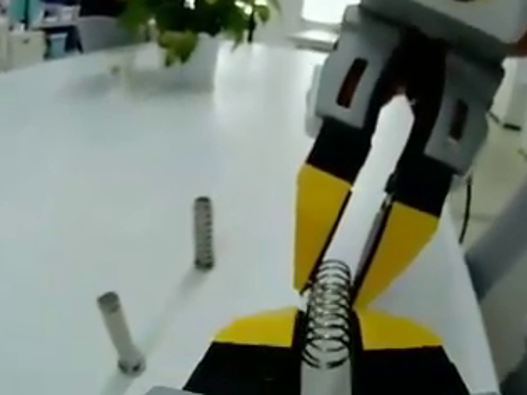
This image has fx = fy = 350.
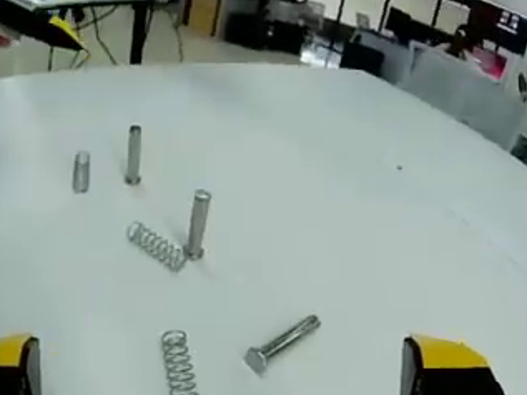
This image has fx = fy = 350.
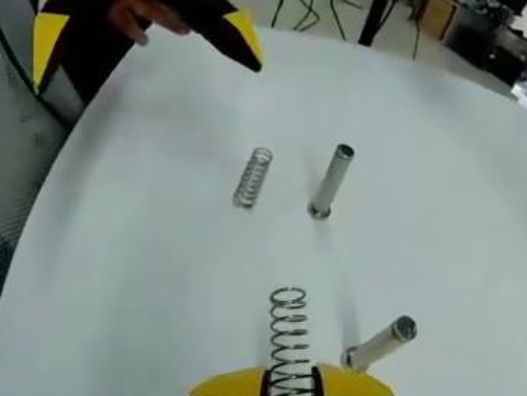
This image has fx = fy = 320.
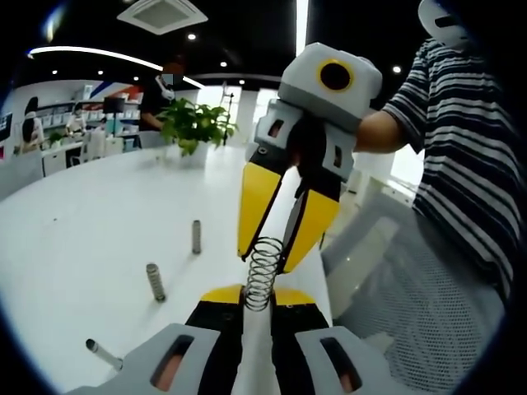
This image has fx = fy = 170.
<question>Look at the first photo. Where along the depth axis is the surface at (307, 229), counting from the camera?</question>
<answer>It's roughly 13.1 centimeters from the lens.</answer>
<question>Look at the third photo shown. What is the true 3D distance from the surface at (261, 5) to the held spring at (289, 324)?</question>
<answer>353.0 centimeters</answer>
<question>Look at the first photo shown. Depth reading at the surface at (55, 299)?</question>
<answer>Approximately 21.6 centimeters.</answer>
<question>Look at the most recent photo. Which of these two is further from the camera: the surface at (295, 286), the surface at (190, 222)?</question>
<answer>The farther one is the surface at (190, 222).</answer>
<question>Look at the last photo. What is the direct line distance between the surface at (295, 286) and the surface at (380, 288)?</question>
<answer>Straight line: 14.2 centimeters.</answer>
